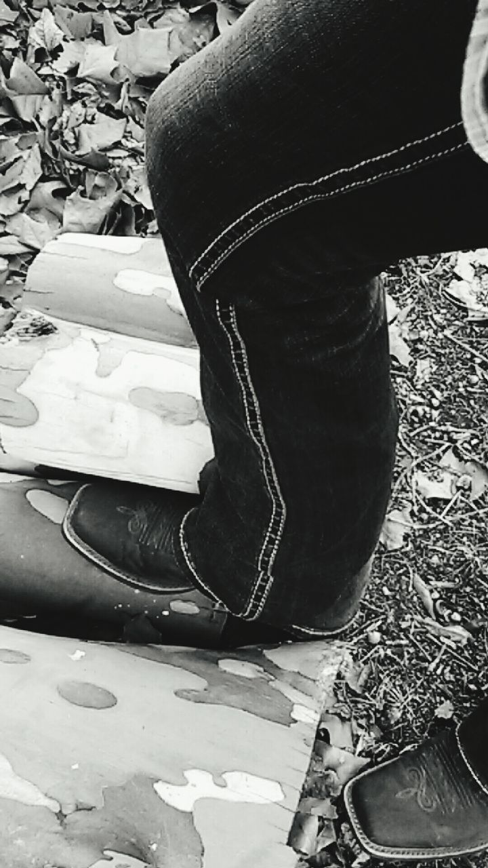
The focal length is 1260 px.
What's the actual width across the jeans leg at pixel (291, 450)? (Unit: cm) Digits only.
16.6
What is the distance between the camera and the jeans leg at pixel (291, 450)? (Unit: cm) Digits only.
115.5
